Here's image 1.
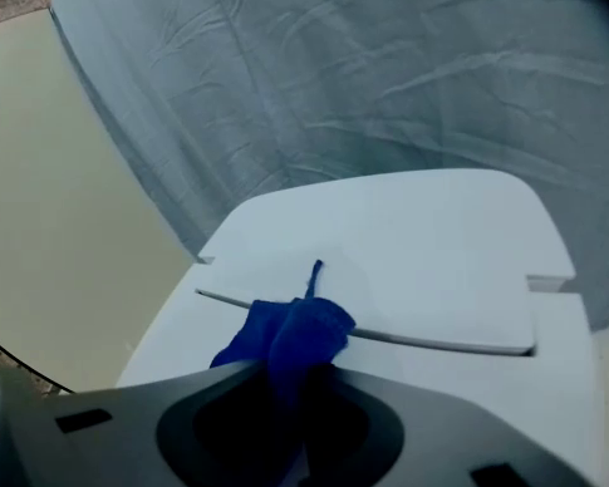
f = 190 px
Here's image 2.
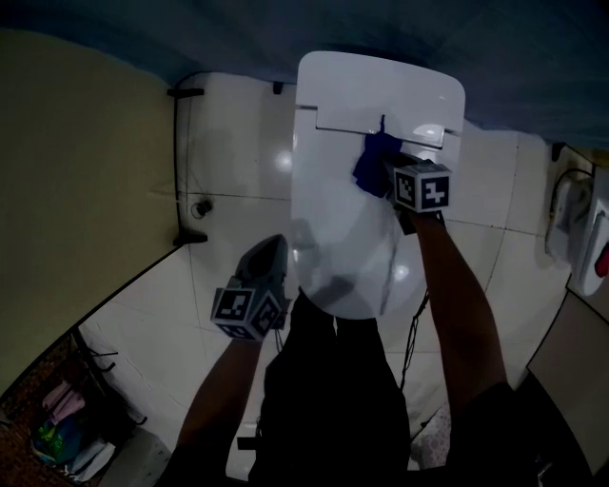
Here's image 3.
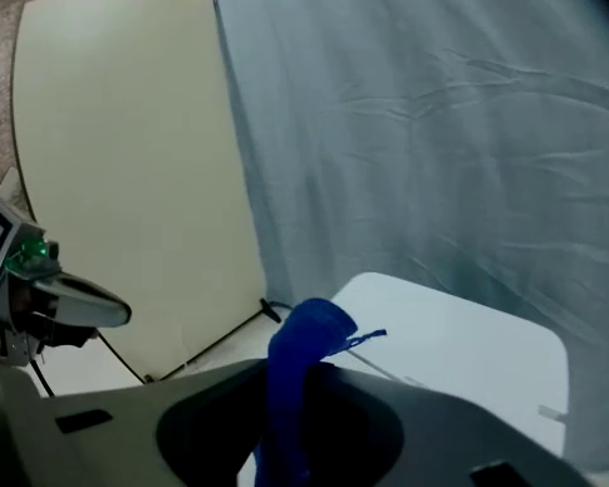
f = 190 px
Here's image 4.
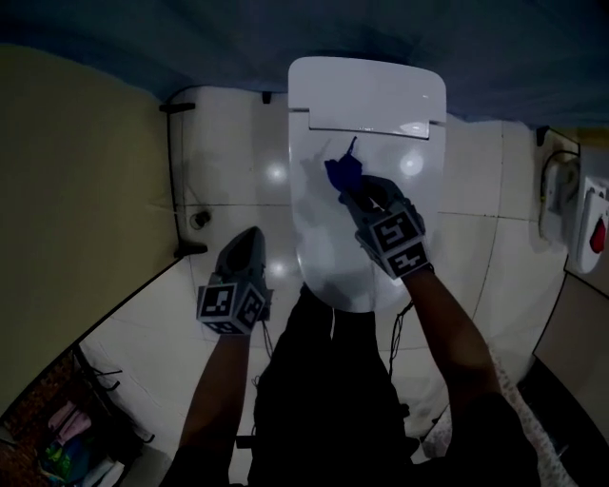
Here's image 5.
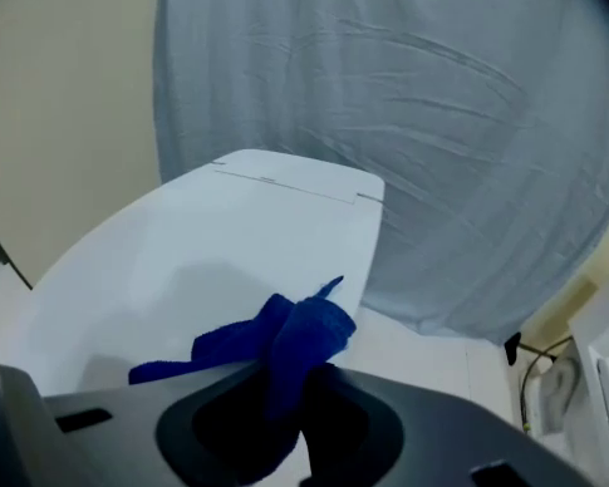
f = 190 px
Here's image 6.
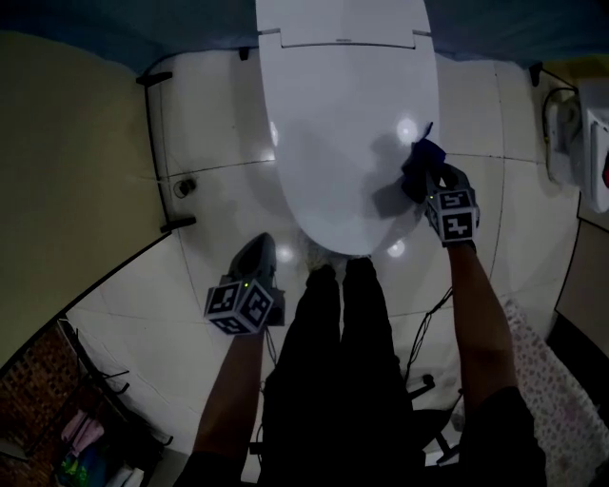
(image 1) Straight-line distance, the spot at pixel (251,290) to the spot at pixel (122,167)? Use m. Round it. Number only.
0.89

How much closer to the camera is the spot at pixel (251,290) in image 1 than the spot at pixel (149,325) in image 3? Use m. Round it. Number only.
0.41

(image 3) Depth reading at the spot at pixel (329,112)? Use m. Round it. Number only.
0.46

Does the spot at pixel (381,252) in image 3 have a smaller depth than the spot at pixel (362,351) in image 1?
no

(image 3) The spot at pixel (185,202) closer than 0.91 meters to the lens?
yes

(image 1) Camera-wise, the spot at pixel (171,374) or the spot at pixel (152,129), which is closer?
spot at pixel (171,374)

